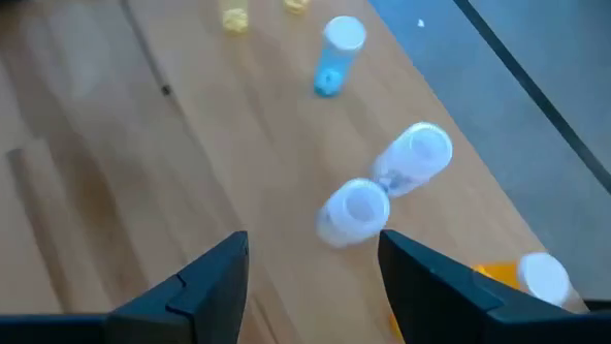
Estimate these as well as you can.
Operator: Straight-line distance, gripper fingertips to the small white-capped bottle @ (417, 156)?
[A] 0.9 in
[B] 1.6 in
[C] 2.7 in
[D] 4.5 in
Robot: [D] 4.5 in
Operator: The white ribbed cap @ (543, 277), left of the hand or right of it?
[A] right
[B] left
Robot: [A] right
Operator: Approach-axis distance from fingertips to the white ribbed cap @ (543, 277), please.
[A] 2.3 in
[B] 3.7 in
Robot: [A] 2.3 in
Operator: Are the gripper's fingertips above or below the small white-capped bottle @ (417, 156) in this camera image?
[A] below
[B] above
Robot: [A] below
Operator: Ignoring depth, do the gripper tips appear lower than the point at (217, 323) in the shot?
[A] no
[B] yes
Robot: [A] no
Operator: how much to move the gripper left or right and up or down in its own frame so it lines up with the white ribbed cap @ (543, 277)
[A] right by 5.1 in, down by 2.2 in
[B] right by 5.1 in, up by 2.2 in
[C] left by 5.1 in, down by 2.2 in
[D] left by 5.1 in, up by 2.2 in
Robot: [A] right by 5.1 in, down by 2.2 in
